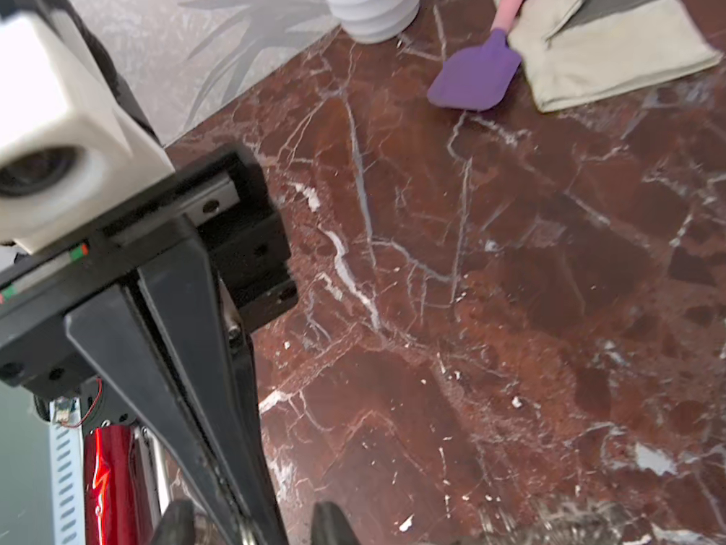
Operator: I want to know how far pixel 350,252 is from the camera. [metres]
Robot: Looks like 0.487 m.
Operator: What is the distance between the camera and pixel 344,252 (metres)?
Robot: I'd say 0.489 m.
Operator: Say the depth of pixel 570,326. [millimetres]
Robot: About 411 mm from the camera.
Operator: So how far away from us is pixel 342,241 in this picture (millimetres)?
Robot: Close to 494 mm.
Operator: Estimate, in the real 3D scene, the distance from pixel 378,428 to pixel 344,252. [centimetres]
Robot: roughly 15.9 cm
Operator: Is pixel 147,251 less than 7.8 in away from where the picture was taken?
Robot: Yes
